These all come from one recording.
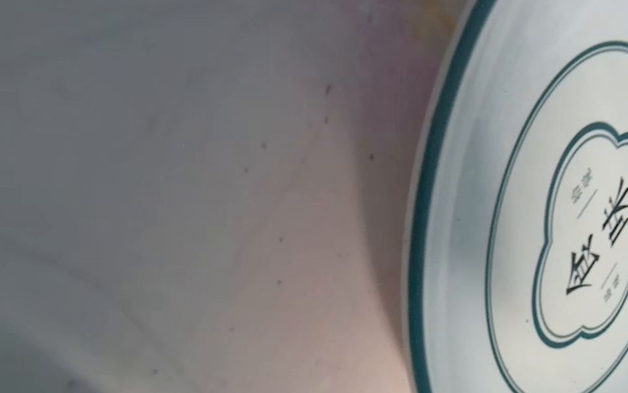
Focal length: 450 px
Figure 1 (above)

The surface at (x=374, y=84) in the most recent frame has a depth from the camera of 0.098 m.
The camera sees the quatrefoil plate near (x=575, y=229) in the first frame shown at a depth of 0.133 m.
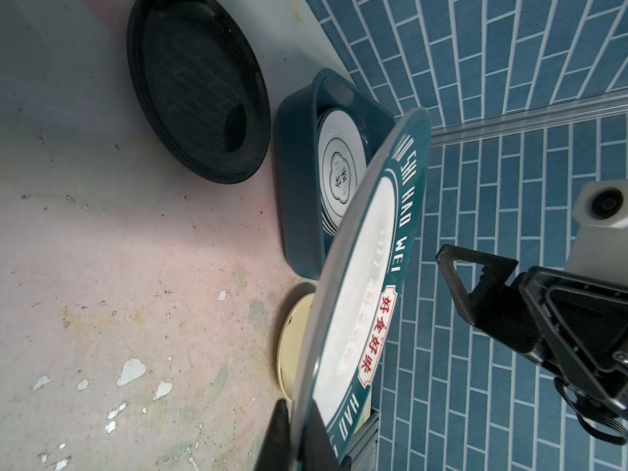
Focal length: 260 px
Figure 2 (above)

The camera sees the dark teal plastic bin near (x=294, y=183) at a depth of 0.315 m.
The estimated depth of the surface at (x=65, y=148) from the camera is 0.164 m.
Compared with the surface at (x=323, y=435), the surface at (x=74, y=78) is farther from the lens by 0.100 m.
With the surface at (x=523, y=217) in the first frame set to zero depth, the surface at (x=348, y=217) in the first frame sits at -0.021 m.
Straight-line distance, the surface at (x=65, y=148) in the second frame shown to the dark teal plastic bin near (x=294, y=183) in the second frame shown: 0.204 m.
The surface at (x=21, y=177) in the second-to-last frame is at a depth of 0.075 m.
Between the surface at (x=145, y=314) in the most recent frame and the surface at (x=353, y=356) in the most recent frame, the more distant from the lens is the surface at (x=145, y=314) in the most recent frame.
